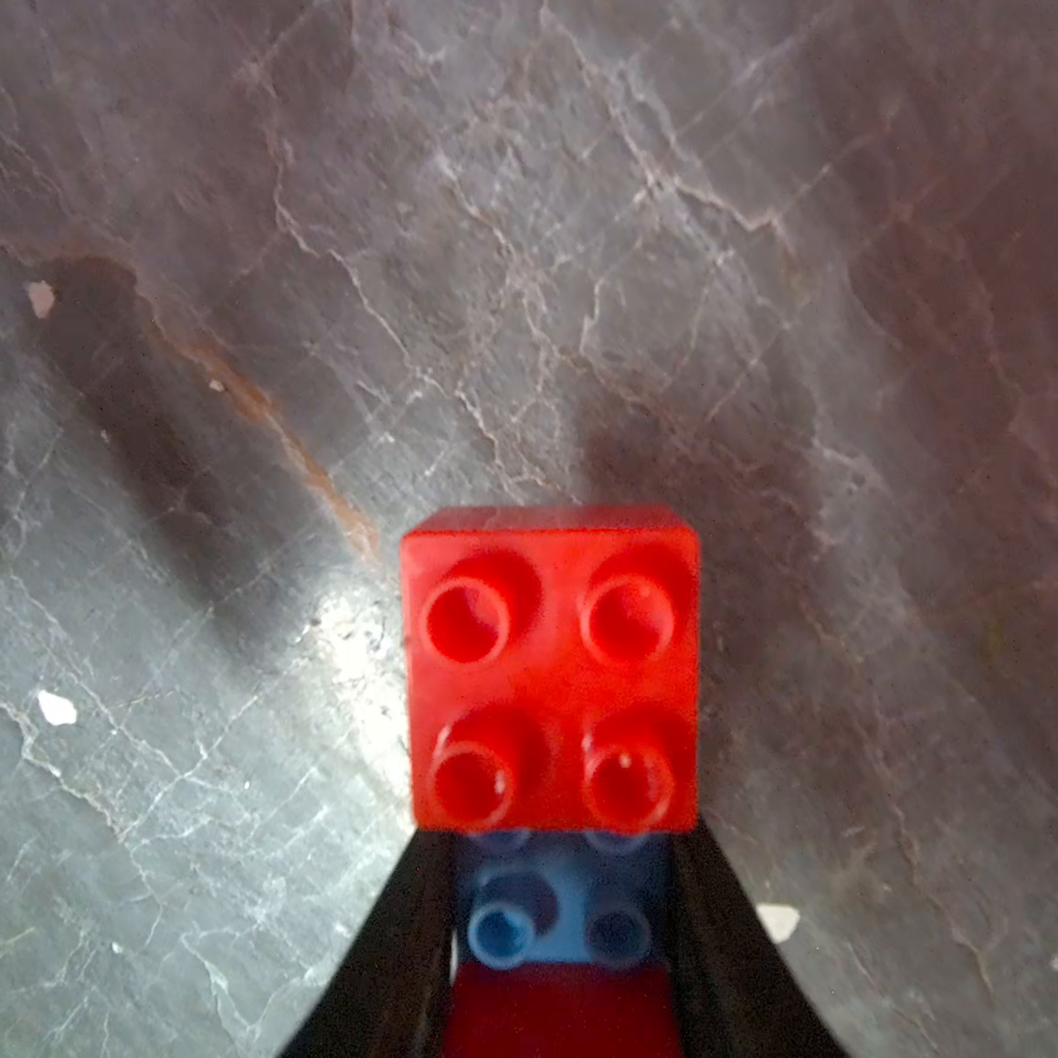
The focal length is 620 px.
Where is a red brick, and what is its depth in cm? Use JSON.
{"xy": [547, 670], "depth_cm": 6.7}
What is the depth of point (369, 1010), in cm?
6.0
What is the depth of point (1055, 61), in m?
0.110
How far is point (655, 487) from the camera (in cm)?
12.1
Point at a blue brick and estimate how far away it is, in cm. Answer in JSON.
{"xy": [562, 920], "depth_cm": 8.1}
